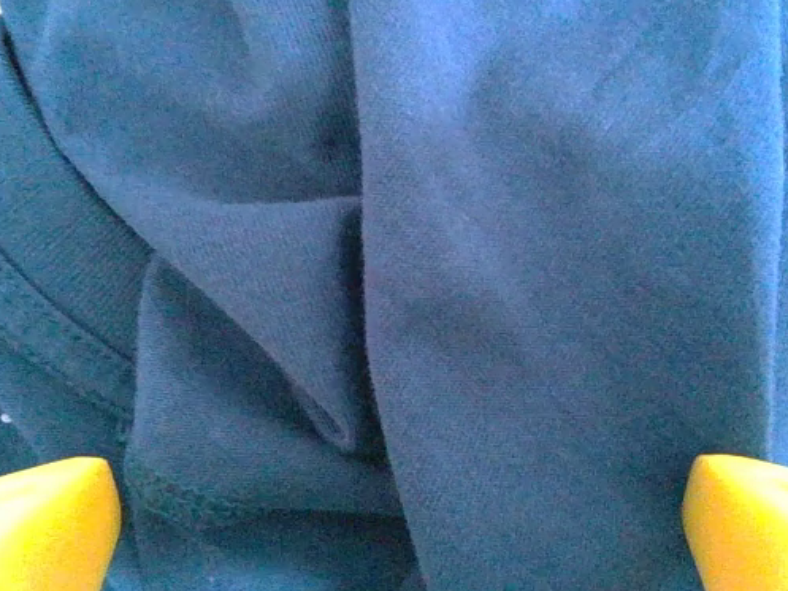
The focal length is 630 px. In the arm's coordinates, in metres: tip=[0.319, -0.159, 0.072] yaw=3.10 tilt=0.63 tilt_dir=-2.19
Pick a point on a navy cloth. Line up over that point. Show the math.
Navy cloth: pixel (392, 213)
Where the gripper would land: (400, 491)
Gap right in the image ≈ -0.004 m
Gap up in the image ≈ 0.040 m
Image right, in the arm's axes = (cos(yaw), sin(yaw)) = (cos(3.10), sin(3.10)) = (-0.999, 0.042)
Image up, in the arm's axes = (-sin(yaw), cos(yaw)) = (-0.042, -0.999)
Move = gap right * image right + gap up * image up = -0.004 * (-0.999, 0.042) + 0.040 * (-0.042, -0.999) = (0.002, -0.040) m
New position = tip + move = (0.319, -0.159) + (0.002, -0.040) = (0.321, -0.199) m
Distance to move = sqrt(0.002^2 + (-0.040)^2) = 0.040 m
Lined up to begin with (within 0.02 m)? 0.040 >= 0.02, so no
